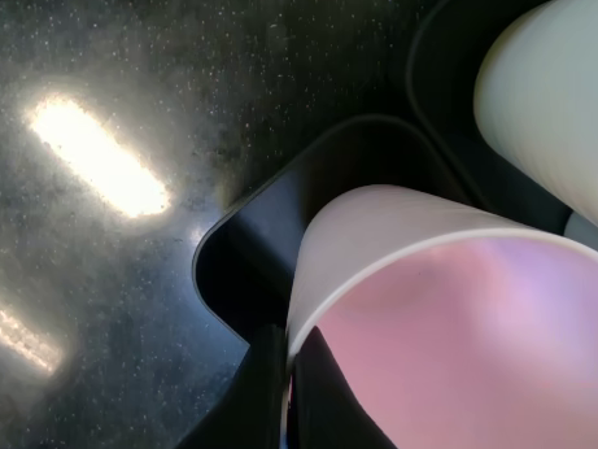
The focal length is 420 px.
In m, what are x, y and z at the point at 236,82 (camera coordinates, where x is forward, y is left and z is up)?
(0.152, 0.023, 0.052)

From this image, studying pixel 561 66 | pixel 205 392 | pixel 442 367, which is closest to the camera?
pixel 561 66

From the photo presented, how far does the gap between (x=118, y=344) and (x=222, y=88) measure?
12.1 centimetres

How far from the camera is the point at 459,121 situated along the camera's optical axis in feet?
0.553

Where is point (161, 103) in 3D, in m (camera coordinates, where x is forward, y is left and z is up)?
(0.151, 0.051, 0.045)

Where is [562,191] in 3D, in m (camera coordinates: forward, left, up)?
(0.125, -0.075, 0.009)

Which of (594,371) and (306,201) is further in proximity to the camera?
(306,201)

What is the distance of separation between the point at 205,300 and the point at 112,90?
9.3 centimetres

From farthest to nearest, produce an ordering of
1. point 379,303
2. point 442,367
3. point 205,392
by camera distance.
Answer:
point 205,392 → point 379,303 → point 442,367

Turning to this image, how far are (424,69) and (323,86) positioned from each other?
38 millimetres

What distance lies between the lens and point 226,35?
14.7 centimetres

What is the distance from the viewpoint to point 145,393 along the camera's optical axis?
194mm

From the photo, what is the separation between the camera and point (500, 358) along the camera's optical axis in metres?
0.137

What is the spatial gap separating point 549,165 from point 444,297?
2.30 inches

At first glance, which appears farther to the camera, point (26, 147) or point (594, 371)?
point (26, 147)

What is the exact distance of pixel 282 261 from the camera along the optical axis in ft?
0.586

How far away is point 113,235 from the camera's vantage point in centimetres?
16.6

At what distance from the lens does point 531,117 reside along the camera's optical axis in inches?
4.99

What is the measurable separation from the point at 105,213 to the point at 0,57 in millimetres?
65

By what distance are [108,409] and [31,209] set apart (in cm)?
10.2

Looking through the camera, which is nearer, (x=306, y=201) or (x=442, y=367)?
(x=442, y=367)

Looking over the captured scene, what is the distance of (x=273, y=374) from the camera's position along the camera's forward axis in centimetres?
7.7

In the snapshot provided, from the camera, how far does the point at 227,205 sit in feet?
0.551
